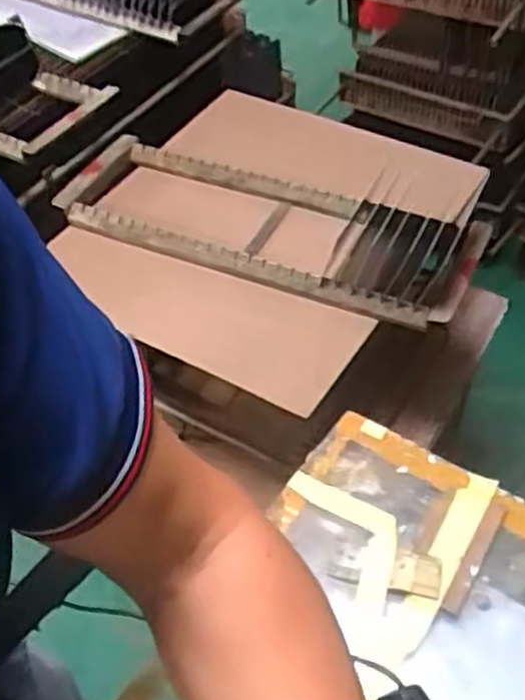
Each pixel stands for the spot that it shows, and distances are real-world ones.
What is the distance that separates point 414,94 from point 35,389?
61.09 inches

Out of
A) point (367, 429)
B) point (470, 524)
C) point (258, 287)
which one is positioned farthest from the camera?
point (258, 287)

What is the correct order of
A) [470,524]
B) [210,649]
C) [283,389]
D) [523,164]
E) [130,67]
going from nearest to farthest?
[210,649] → [470,524] → [283,389] → [130,67] → [523,164]

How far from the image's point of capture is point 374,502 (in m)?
0.61

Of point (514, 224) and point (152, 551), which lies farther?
point (514, 224)

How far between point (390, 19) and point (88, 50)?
0.68 meters

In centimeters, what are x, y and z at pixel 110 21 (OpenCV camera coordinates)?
(-24.5, -53.1, 128.0)

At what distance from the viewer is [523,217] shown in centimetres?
183.8

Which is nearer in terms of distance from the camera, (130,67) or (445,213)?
(445,213)

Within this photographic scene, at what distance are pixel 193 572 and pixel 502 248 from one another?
1.71 meters

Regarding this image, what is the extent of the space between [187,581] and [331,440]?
287 millimetres

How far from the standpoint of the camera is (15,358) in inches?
11.40

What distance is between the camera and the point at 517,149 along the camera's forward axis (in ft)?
5.31

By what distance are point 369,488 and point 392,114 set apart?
133.6 centimetres

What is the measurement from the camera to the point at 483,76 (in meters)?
1.63

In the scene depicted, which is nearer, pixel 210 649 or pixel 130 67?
pixel 210 649

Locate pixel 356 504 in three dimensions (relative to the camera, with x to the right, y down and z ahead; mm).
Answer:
(74, 123, 606)

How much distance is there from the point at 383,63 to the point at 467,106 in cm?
26.6

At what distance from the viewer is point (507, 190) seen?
1826 millimetres

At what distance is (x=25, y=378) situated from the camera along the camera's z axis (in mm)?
295

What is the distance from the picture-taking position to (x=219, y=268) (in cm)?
95.5

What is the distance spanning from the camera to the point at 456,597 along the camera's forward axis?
1.791ft

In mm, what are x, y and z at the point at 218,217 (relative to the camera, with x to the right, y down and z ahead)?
(-60, -183, 1087)
